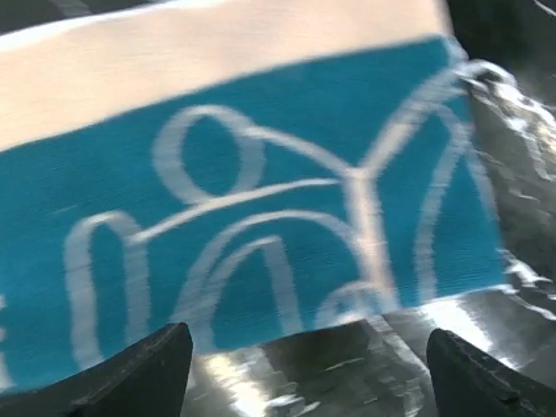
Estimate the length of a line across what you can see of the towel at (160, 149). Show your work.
Real span ≈ 16.9 cm
Edge pixels: (129, 11), (206, 352)
Span in pixels = √((206 - 129)² + (352 - 11)²) = 350 px
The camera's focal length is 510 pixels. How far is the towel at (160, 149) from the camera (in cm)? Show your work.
Depth = focal length × real span / span in pixels = 510 × 16.9 / 350 = 24.6 cm
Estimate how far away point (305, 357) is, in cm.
28.2
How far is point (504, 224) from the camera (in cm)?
27.6
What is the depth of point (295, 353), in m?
0.282
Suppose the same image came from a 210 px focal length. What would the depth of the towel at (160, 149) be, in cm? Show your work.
Depth = focal length × real span / span in pixels = 210 × 16.9 / 350 = 10.1 cm
